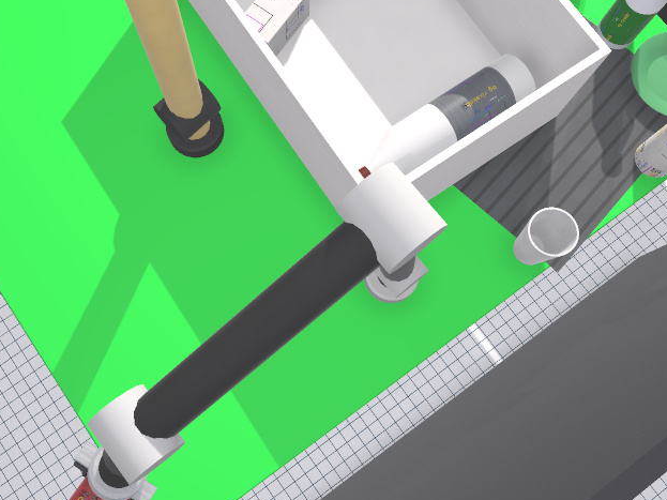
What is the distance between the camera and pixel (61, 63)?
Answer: The depth is 119.1 centimetres.
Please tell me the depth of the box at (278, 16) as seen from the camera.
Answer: Estimated at 114.1 centimetres.
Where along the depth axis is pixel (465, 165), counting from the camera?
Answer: 107.7 centimetres.
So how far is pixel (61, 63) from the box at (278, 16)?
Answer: Roughly 38.7 centimetres.
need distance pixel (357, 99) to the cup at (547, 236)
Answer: Looks like 38.4 centimetres.
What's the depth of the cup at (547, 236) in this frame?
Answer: 112.3 centimetres.
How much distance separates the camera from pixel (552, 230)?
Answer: Roughly 110.1 centimetres from the viewpoint.
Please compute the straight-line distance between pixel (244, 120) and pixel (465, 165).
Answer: I get 37.5 centimetres.
